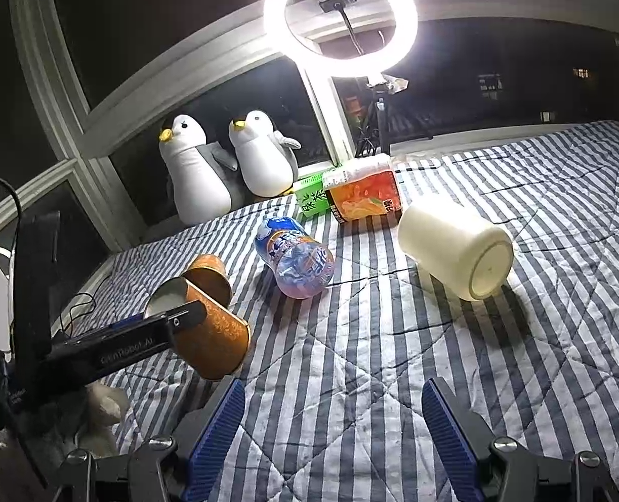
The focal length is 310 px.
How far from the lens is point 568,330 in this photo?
18.6cm

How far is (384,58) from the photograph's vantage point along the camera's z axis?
0.483m

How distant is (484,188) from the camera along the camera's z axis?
1.379ft

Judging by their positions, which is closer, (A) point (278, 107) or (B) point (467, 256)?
(B) point (467, 256)

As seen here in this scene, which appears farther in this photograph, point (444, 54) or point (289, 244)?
point (444, 54)

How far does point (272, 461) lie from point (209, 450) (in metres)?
0.151

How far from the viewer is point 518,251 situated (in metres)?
0.286

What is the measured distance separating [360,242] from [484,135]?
498 mm

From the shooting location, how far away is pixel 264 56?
0.608m

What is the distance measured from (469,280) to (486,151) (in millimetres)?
415

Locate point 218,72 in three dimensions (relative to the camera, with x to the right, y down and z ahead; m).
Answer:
(-0.216, -0.428, 0.632)

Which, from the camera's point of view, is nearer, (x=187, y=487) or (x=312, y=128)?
(x=187, y=487)

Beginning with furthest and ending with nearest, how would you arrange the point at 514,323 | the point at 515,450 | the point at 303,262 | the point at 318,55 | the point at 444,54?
the point at 444,54 → the point at 318,55 → the point at 303,262 → the point at 514,323 → the point at 515,450

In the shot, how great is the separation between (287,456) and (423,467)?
101 millimetres

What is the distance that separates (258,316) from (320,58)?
48.7 centimetres

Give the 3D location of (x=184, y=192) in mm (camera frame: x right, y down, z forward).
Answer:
(-298, -147, 705)

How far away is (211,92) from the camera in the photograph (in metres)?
0.701

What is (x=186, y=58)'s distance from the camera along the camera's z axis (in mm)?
602

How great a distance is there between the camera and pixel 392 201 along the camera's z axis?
416 mm

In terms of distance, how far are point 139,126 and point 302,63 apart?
492 mm

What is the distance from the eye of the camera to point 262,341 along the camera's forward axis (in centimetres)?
31.5

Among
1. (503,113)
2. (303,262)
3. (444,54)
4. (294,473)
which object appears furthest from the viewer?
(503,113)

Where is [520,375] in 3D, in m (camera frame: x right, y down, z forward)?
(0.155, 0.086, 0.178)
